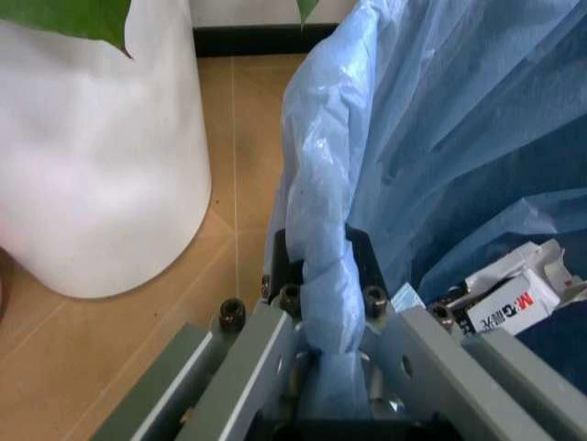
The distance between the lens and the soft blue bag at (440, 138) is 7 inches.
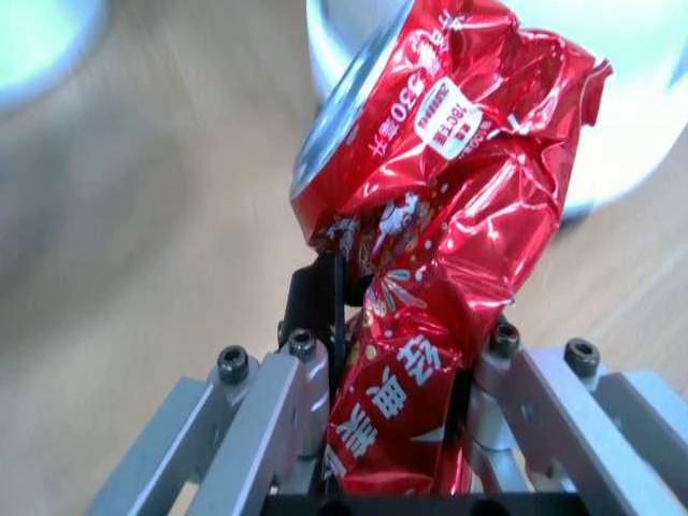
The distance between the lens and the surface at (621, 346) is 12 inches.
